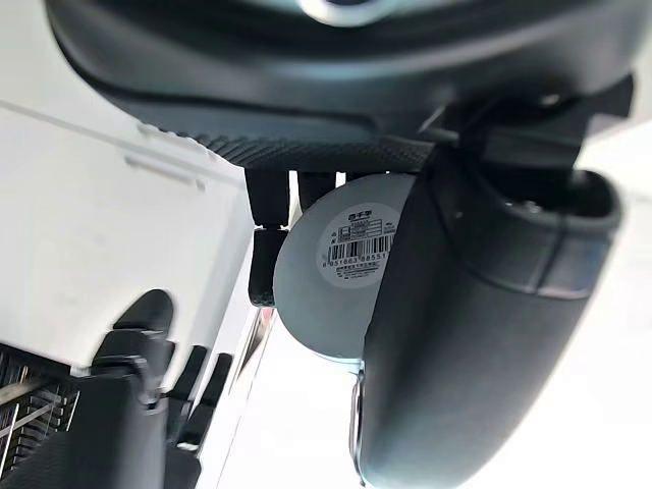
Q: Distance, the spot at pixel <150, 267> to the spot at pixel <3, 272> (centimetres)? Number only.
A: 25.9
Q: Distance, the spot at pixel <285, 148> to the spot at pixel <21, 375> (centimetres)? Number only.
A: 76.6
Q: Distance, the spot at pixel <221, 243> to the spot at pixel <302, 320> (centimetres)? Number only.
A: 50.9
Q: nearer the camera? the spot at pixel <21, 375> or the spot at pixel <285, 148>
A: spot at pixel <285, 148>
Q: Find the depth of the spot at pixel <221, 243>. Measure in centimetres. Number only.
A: 56.2
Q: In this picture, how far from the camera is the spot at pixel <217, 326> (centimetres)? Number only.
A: 56.4
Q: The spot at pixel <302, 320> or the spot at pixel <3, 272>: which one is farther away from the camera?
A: spot at pixel <3, 272>
